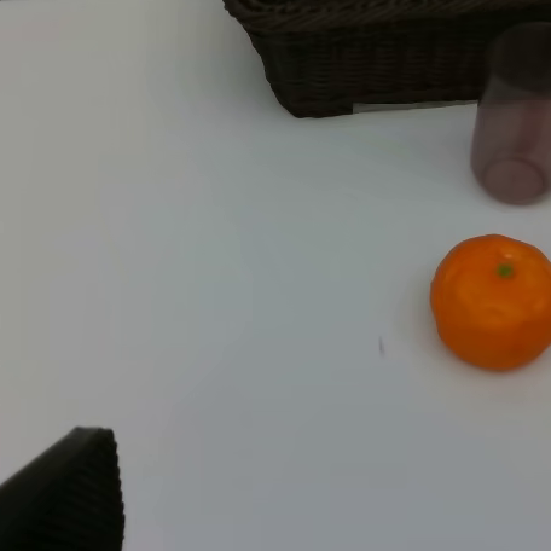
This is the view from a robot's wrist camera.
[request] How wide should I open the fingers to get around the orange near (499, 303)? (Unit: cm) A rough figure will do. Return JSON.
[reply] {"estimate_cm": 7}
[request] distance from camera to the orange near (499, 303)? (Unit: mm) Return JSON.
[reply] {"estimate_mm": 392}
